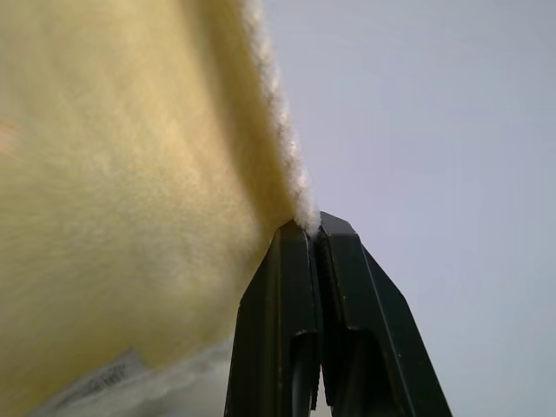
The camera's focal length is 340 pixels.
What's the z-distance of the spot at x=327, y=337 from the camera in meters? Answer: It's about 0.068 m away.
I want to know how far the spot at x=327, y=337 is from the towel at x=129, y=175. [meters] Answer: 0.062 m or so.
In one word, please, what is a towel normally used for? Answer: Drying
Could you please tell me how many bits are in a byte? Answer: Eight bits
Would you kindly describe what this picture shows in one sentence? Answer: A close-up view shows black gripper jaws at the pale edge of a soft yellow cloth with a small white label, against a plain pale background.
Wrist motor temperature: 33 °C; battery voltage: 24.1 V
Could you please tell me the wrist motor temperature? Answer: The wrist motor temperature is 33 °C.
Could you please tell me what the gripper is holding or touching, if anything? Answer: The edge of a yellow cloth
